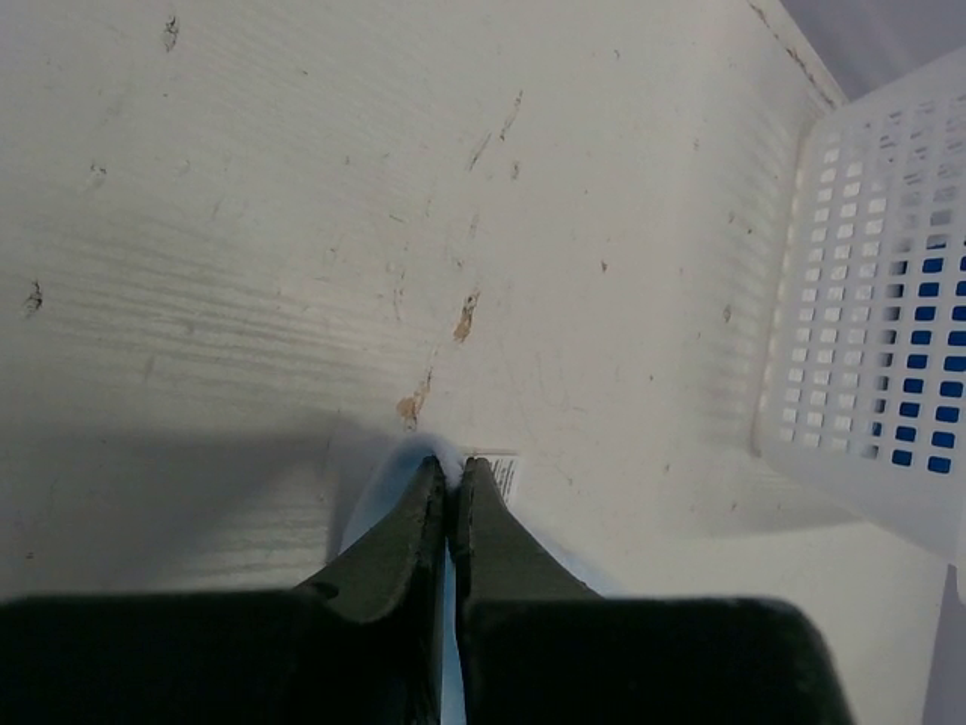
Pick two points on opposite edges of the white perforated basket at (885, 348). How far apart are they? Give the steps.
Real span ~ 20.3 cm
Opposite edges: (859, 100), (859, 512)
Apparent span = 512 - 100 = 412 px
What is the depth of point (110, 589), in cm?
12.7
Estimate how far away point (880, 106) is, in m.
0.281
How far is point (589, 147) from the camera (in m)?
0.211
